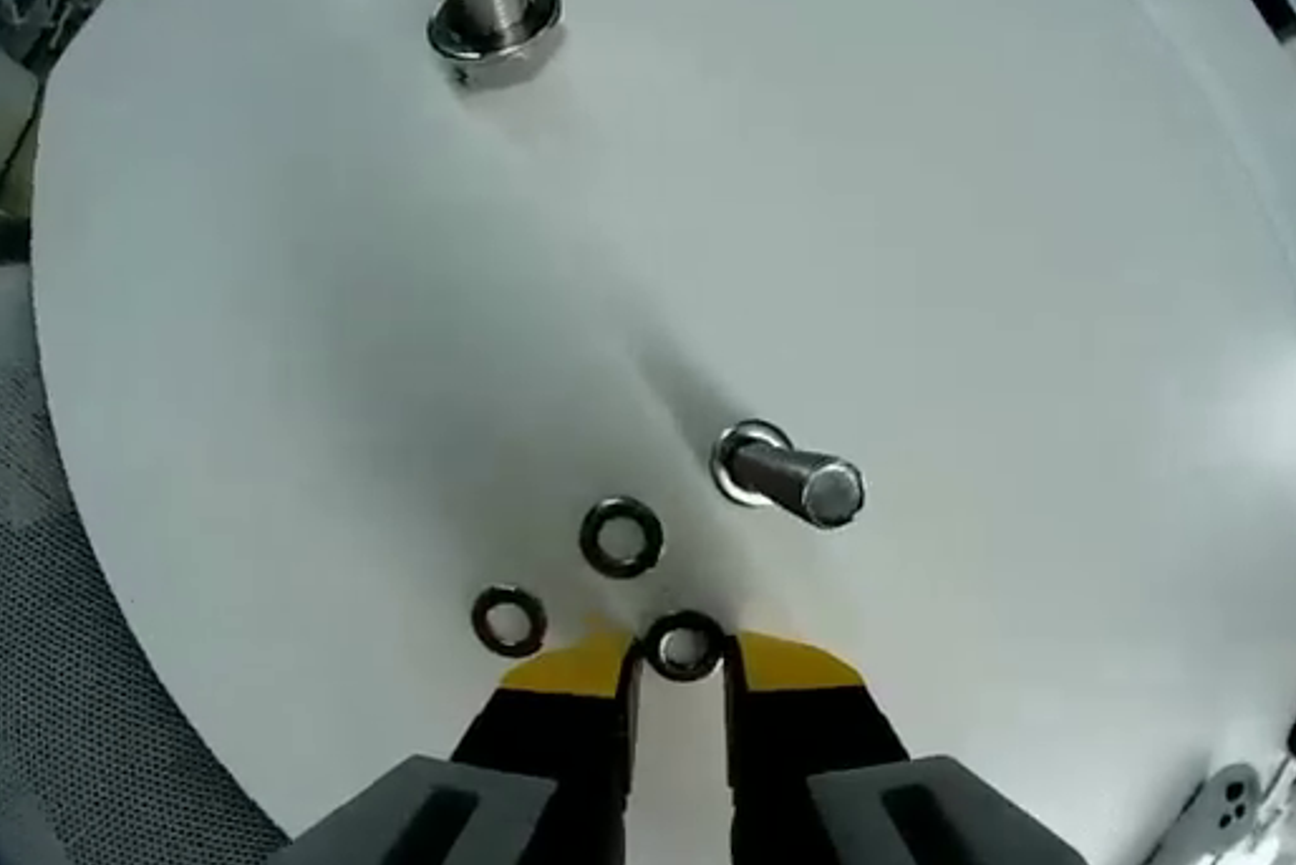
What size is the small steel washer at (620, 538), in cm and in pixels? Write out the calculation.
Real span ~ 1.9 cm
Edge pixels: (581, 538), (664, 538)
Apparent span = 664 - 581 = 83 px
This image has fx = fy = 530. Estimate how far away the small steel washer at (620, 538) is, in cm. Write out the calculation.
Distance = focal length * real span / apparent span = 530 * 1.9 / 83 = 12.1 cm
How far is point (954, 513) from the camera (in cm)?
12.6
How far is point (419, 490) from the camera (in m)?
0.121
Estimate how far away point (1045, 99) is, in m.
0.132
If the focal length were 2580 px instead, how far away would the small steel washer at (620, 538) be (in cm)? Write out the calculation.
Distance = focal length * real span / apparent span = 2580 * 1.9 / 83 = 59.1 cm
